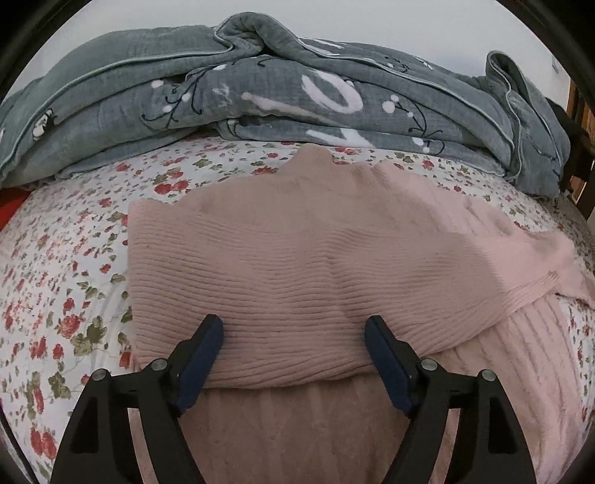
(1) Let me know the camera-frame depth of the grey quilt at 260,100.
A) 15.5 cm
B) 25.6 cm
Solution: B) 25.6 cm
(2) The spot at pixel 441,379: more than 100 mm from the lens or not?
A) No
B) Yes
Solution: A) No
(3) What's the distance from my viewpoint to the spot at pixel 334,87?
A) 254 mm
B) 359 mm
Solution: A) 254 mm
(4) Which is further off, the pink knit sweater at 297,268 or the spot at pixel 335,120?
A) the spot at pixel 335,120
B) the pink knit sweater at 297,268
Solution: A) the spot at pixel 335,120
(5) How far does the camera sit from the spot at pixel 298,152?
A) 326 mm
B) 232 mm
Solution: B) 232 mm
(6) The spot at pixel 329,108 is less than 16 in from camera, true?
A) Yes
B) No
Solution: A) Yes
